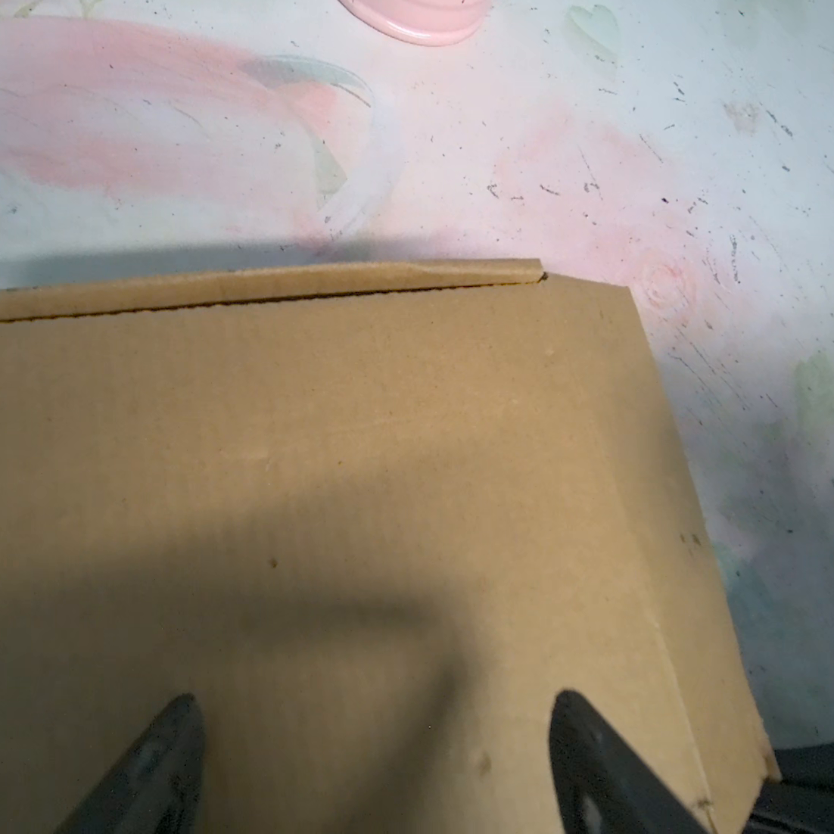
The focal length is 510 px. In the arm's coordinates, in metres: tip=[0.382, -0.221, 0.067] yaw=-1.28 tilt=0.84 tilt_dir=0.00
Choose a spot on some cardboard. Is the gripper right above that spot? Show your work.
Cardboard: pixel (331, 504)
Spot straight below the gripper: (357, 710)
Error right in the picture ≈ -0.005 m
Error up in the picture ≈ 0.038 m
Picture right, in the arm's axes = (cos(yaw), sin(yaw)) = (cos(-1.28), sin(-1.28)) = (0.287, -0.958)
Picture up, in the arm's axes = (-sin(yaw), cos(yaw)) = (0.958, 0.287)
Move = error right × picture right + error up × picture up = -0.005 × (0.287, -0.958) + 0.038 × (0.958, 0.287) = (0.035, 0.016) m
Goal = tip + move = (0.382, -0.221) + (0.035, 0.016) = (0.417, -0.205) m
Length of the move = √(0.035² + 0.016²) = 0.038 m
Lined up (within 0.02 m)? 0.038 ≥ 0.02, so no
